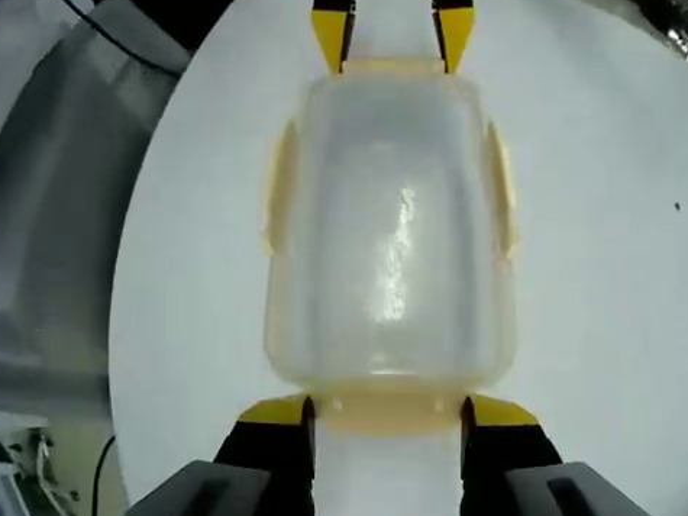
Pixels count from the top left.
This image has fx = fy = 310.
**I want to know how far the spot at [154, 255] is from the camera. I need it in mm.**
231 mm.

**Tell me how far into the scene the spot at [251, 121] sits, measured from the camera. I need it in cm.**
25.5 cm.

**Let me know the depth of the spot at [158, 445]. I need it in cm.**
18.7 cm.

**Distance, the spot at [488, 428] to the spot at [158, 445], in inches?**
9.9 in.

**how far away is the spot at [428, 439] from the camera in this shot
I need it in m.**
0.169 m.

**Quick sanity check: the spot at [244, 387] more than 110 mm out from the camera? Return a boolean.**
True

